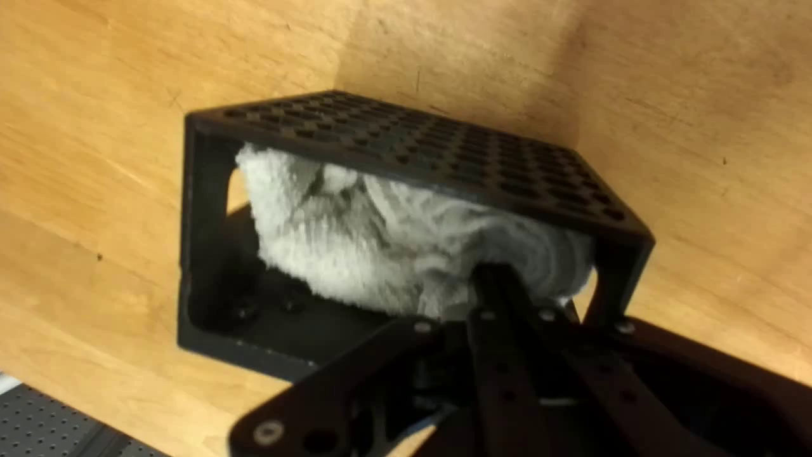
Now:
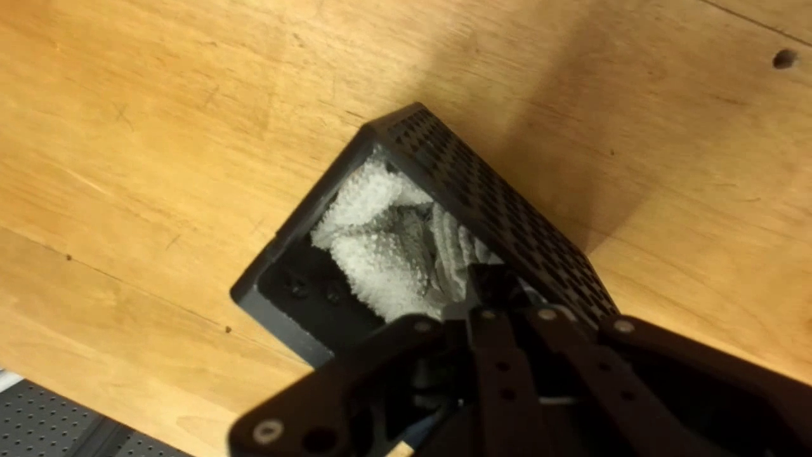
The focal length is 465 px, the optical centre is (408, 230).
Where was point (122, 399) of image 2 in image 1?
[142, 413]
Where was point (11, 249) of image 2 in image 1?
[34, 245]
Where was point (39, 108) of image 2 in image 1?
[82, 92]
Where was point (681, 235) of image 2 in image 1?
[791, 253]
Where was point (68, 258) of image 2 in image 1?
[99, 257]
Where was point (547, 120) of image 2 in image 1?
[654, 123]
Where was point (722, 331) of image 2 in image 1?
out of view
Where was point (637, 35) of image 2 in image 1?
[765, 33]
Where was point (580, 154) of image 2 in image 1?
[687, 161]
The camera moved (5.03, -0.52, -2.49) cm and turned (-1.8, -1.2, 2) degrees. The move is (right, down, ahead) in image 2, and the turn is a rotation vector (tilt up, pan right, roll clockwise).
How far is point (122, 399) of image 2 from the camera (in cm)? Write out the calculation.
Same point in image 1: (142, 413)
Lens distortion: small
With the camera's turn undone = (142, 413) rotated by (1.8, 1.2, -2) degrees = (164, 403)
Disparity in x = 164 - 122 = 42 px
Pixels from centre = 164 - 408 = -244 px
Depth = (focal length * move right - pixels from centre * move ahead) / disparity = (465 * 5.03 - (-244) * (-2.49)) / 42 = (2338.95 - 607.56) / 42 = 1731.39 / 42 = 41.2 cm
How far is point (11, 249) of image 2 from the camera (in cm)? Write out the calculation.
Same point in image 1: (34, 245)
Lens distortion: small
With the camera's turn undone = (34, 245) rotated by (1.8, 1.2, -2) degrees = (51, 243)
Disparity in x = 51 - 11 = 40 px
Pixels from centre = 51 - 408 = -357 px
Depth = (focal length * move right - pixels from centre * move ahead) / disparity = (465 * 5.03 - (-357) * (-2.49)) / 40 = (2338.95 - 888.93) / 40 = 1450.02 / 40 = 36.3 cm
